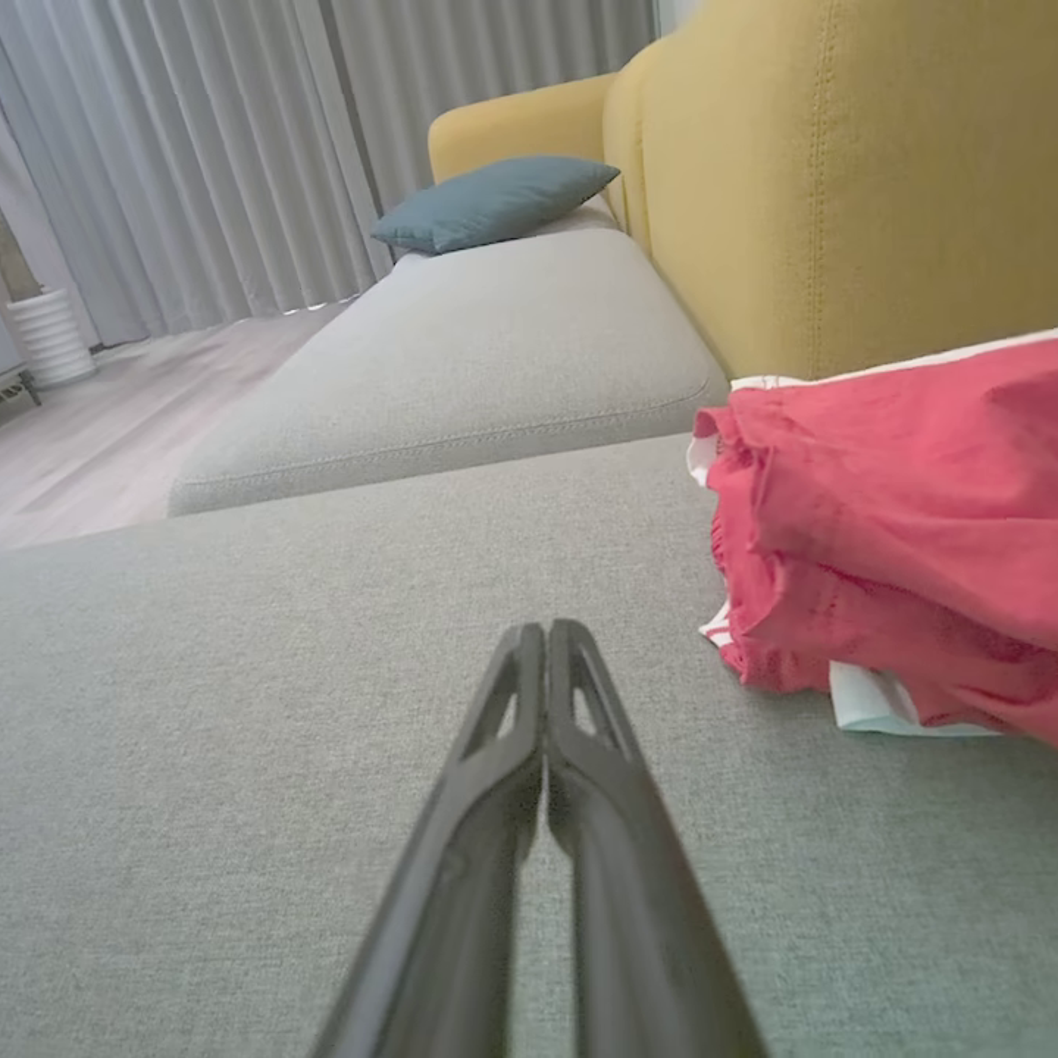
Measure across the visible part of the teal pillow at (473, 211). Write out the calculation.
True size ≈ 55.6 cm
Opposite edges: (386, 242), (606, 165)
Size in pixels = √((606 − 386)² + (242 − 165)²) = 233 px
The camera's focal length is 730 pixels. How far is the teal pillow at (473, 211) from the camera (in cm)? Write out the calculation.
Distance = focal length × true size / size in pixels = 730 × 55.6 / 233 = 174.2 cm
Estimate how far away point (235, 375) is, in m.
2.65
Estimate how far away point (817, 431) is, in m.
0.23
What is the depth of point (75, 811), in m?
0.25
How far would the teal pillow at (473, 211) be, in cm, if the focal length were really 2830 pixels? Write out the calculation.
Distance = focal length × true size / size in pixels = 2830 × 55.6 / 233 = 675.3 cm
